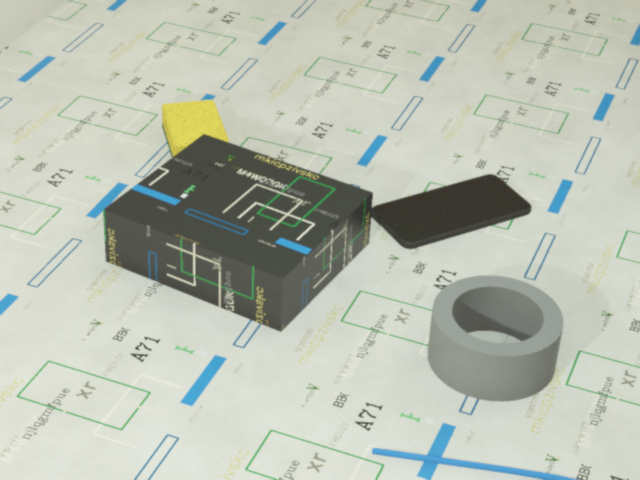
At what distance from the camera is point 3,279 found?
4.073 ft

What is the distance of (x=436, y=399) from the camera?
1134 millimetres

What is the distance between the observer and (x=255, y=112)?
1505mm

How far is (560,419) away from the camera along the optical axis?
112.1cm

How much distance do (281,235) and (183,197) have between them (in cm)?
10.5

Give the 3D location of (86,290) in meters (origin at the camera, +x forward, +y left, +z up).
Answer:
(1.234, 0.206, -0.045)

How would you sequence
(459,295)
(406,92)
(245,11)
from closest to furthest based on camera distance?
(459,295) < (406,92) < (245,11)

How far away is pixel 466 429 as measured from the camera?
1107 mm

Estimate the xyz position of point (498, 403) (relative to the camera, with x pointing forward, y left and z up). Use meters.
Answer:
(1.134, -0.145, -0.133)

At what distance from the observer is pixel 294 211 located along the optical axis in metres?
1.245

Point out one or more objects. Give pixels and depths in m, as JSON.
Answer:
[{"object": "phone", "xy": [450, 211], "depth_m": 1.347}]

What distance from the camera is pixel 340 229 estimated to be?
4.062ft

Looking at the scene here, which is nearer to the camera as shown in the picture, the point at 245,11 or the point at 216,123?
the point at 216,123

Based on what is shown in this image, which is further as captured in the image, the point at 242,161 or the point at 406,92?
the point at 406,92

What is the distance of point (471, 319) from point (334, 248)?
0.138 m

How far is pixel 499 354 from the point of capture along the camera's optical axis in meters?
1.109

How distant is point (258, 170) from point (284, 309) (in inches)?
6.66

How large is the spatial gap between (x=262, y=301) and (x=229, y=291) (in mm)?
34
